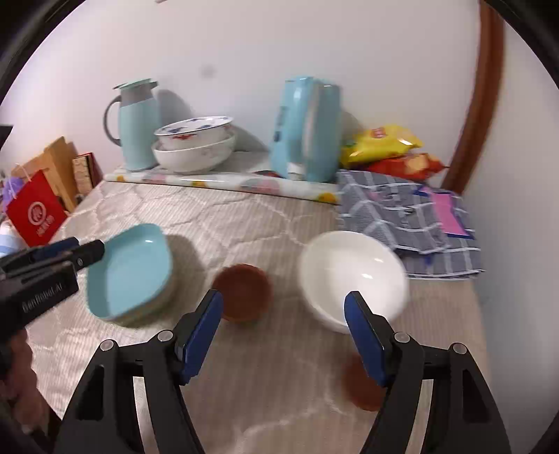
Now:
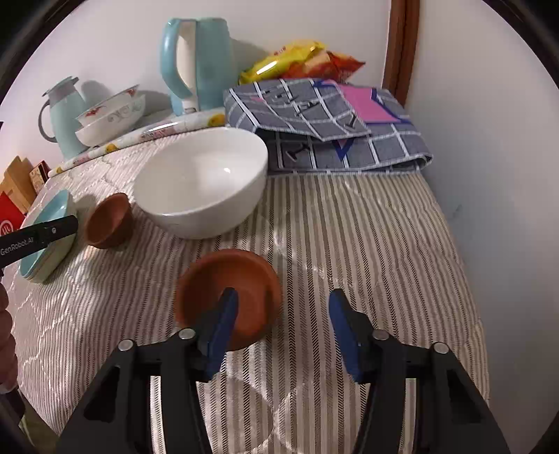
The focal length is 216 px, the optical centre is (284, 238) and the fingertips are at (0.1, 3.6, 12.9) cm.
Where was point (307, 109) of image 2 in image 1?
[409, 215]
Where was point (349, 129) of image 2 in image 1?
[437, 242]
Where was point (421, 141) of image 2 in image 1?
[480, 255]
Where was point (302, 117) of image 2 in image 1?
[405, 225]
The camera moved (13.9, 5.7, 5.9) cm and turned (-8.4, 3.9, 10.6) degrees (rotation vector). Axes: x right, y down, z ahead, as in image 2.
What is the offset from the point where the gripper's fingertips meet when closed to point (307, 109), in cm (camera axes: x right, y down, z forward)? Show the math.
Same point in image 1: (409, 215)
Lens distortion: too large to triangulate
Depth ≈ 25.5 cm
Right of the camera ≈ 3.2 cm
Down from the camera ≈ -17.6 cm
From the fingertips = (right, down, depth) − fingertips = (3.2, -17.6, 25.5) − (0.1, 3.6, 12.9) = (3.1, -21.2, 12.6) cm
If I closed now, would that point be between the fingertips? no
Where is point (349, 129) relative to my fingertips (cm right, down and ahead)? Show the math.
Same point in image 1: (437, 242)
Lens distortion: too large to triangulate
Depth ≈ 24.0 cm
Right of the camera ≈ 8.3 cm
Down from the camera ≈ -13.8 cm
From the fingertips = (right, down, depth) − fingertips = (8.3, -13.8, 24.0) − (0.1, 3.6, 12.9) = (8.2, -17.4, 11.1) cm
If I closed now, would that point be between the fingertips? no
